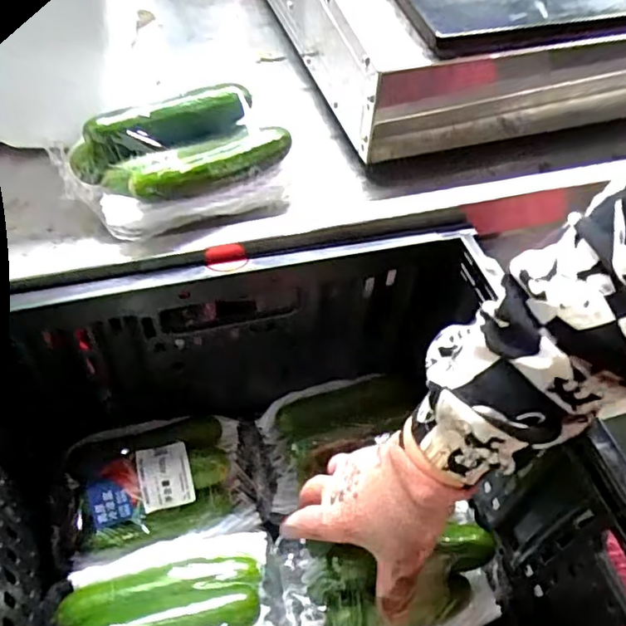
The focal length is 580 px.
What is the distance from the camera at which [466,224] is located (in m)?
0.459

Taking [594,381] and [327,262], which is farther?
[327,262]

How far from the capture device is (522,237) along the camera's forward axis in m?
0.463

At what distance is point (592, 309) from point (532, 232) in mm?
188

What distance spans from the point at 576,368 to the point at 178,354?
0.299 meters

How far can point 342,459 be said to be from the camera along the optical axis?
1.529 ft

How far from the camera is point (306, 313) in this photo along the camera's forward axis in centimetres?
47.9

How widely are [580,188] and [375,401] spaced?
261 millimetres

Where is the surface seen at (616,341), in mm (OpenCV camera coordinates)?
(152, 14, 289)

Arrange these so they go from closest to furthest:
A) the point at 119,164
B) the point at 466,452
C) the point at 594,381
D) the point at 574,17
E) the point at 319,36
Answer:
the point at 594,381
the point at 466,452
the point at 119,164
the point at 574,17
the point at 319,36

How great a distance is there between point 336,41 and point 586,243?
1.069ft

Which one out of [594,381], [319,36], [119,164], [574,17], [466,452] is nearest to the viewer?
[594,381]

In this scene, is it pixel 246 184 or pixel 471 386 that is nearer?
pixel 471 386

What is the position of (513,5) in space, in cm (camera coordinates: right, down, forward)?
(15.8, -24.3, 45.5)

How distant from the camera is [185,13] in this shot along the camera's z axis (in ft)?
2.323

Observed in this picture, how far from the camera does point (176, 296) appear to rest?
420 mm

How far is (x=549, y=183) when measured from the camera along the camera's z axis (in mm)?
475

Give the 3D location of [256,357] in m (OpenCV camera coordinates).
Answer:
(-0.049, 0.039, 0.506)

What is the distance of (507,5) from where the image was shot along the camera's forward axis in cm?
45.5

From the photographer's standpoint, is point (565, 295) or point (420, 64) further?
point (420, 64)

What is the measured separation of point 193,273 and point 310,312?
11.0cm

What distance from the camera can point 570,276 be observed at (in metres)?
0.304

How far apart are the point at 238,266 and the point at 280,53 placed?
1.118 feet
